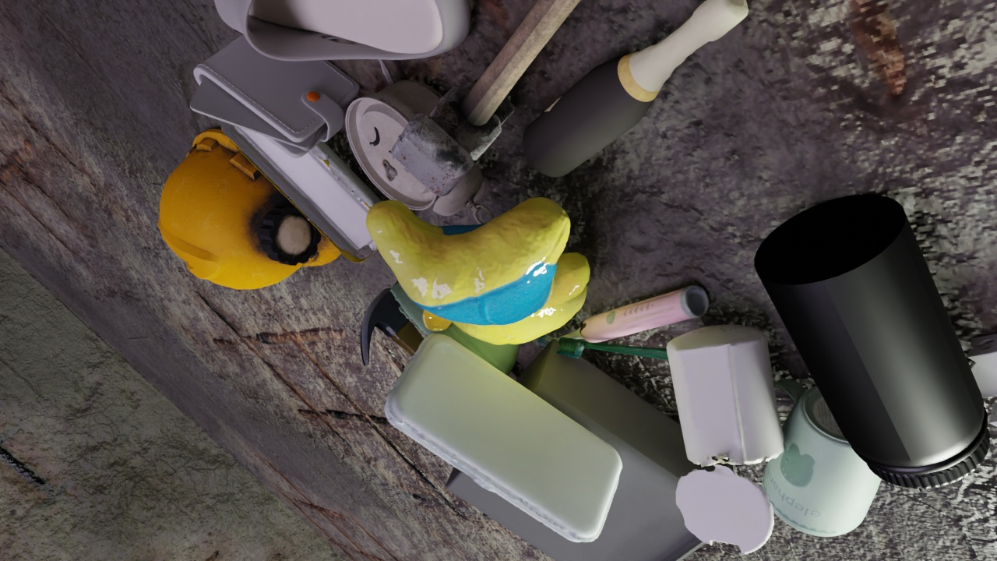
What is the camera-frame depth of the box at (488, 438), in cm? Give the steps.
Edge pixels: (403, 372), (610, 510)
True size across the view ≈ 22.1 cm
Size in the image = √((610 - 403)² + (510 - 372)²) = 249 px
Focal length ≈ 710 px
Distance = focal length · true size / size in the image = 710 · 22.1 / 249 = 63.0 cm
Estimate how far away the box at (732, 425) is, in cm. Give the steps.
Edge pixels: (729, 325), (742, 553)
True size across the view ≈ 17.7 cm
Size in the image = √((742 - 729)² + (553 - 325)²) = 228 px
Distance = focal length · true size / size in the image = 710 · 17.7 / 228 = 55.1 cm
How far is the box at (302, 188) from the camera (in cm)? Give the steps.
Edge pixels: (228, 123), (364, 259)
True size across the view ≈ 19.6 cm
Size in the image = √((364 - 228)² + (259 - 123)²) = 192 px
Distance = focal length · true size / size in the image = 710 · 19.6 / 192 = 72.5 cm
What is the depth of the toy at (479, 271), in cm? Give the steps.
Edge pixels: (387, 265), (587, 261)
True size across the view ≈ 15.6 cm
Size in the image = √((587 - 387)² + (265 - 261)²) = 200 px
Distance = focal length · true size / size in the image = 710 · 15.6 / 200 = 55.4 cm
